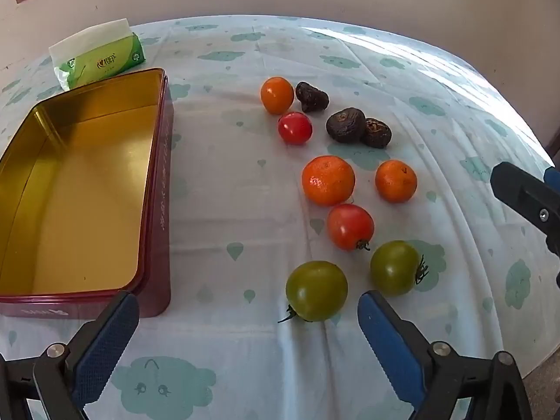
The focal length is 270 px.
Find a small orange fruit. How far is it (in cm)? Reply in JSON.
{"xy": [326, 176], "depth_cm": 18.4}
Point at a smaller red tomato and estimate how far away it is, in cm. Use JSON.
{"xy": [295, 127], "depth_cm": 22.6}
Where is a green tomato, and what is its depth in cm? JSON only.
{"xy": [316, 288], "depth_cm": 13.9}
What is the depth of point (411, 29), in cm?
63.3
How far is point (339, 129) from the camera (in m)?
0.233
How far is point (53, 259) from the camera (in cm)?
17.4
